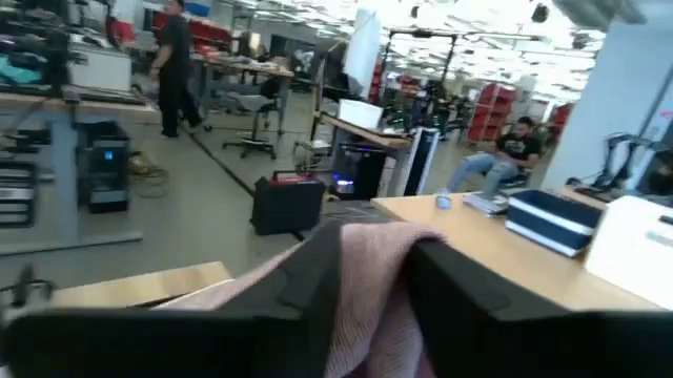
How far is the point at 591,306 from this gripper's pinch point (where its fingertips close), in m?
1.044

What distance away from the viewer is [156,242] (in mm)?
2111

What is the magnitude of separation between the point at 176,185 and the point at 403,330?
3.170m

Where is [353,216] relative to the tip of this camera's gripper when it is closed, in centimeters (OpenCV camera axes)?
(15.8, 24.0, 295.7)

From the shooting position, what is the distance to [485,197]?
5.016 ft

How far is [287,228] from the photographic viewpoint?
8.314ft

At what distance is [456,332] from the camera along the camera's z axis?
6.6cm

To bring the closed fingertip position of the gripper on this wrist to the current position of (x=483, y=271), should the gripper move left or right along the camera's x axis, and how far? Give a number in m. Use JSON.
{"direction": "right", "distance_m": 0.021}

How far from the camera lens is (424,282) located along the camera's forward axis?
83mm

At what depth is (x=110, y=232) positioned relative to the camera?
2.093m

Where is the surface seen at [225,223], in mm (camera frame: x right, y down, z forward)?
(-800, 257, 2485)

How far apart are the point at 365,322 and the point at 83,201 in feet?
8.871

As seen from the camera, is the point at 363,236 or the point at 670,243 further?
the point at 670,243

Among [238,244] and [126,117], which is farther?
[238,244]

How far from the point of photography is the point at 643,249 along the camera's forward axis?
95.4cm

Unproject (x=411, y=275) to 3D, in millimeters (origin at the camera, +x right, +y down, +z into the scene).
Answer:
(20, 23, 91)

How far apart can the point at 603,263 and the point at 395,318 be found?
1258mm

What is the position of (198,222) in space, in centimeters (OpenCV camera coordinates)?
(-97.7, 24.3, 242.4)

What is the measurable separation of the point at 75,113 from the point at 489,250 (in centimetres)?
190.0

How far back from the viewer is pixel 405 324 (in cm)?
9.5

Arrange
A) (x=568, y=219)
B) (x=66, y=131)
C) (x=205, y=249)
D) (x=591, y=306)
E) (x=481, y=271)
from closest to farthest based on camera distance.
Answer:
(x=481, y=271), (x=591, y=306), (x=568, y=219), (x=66, y=131), (x=205, y=249)

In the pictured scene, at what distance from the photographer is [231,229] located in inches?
95.36

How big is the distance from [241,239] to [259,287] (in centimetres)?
237.2

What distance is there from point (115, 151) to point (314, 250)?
250.5 centimetres

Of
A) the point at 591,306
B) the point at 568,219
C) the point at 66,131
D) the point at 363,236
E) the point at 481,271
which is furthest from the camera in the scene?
the point at 66,131

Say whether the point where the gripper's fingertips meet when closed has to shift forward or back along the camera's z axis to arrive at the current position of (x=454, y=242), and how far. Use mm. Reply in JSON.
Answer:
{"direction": "forward", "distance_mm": 984}
